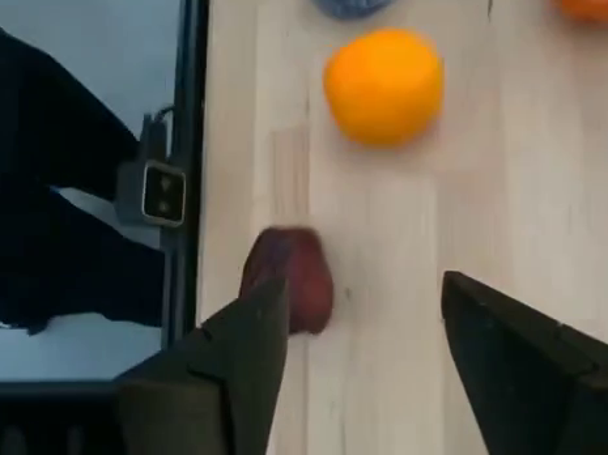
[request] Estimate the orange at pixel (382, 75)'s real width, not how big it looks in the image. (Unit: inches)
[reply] 2.9 inches.
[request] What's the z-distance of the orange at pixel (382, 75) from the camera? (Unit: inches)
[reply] 9.9 inches.
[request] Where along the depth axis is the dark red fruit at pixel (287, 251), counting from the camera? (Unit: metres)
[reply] 0.272 metres.
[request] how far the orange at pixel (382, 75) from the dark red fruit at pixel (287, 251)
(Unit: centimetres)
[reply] 12.3 centimetres.
